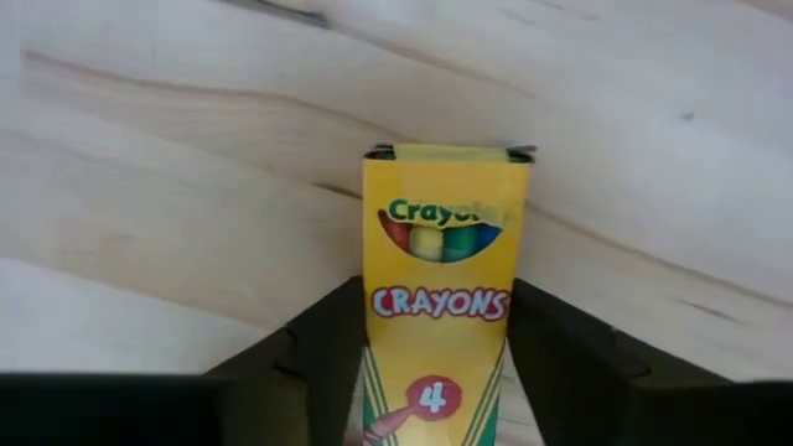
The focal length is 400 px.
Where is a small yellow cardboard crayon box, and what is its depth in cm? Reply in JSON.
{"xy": [444, 191], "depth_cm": 8.1}
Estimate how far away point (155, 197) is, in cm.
9.2
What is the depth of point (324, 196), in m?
0.093
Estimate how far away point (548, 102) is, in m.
0.088
